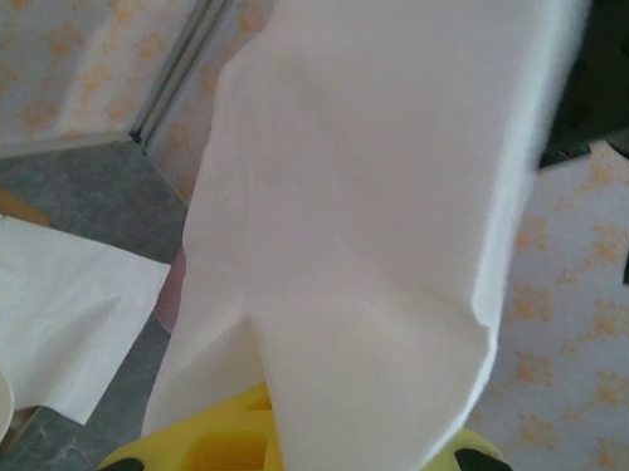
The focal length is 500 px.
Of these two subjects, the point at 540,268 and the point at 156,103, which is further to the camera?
the point at 156,103

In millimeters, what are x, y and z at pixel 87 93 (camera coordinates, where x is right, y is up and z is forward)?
(-341, 213, 723)

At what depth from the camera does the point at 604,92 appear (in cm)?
13.2

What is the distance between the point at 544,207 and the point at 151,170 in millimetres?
591

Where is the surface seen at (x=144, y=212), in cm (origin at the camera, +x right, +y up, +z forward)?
(-25.6, 3.4, 73.7)

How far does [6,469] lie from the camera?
44.0 cm

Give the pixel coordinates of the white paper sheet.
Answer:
(362, 162)

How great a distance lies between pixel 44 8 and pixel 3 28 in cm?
5.2

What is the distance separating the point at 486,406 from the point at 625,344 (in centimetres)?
20.4

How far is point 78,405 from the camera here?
17.57 inches

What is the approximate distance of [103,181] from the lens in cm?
72.8

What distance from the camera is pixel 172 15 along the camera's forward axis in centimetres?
72.0

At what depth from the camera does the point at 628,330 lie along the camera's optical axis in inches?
23.63

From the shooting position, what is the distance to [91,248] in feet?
1.84

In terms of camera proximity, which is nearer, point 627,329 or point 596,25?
point 596,25

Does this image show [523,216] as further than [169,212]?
No

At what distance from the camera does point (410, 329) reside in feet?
0.21

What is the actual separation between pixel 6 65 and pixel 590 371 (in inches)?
32.40
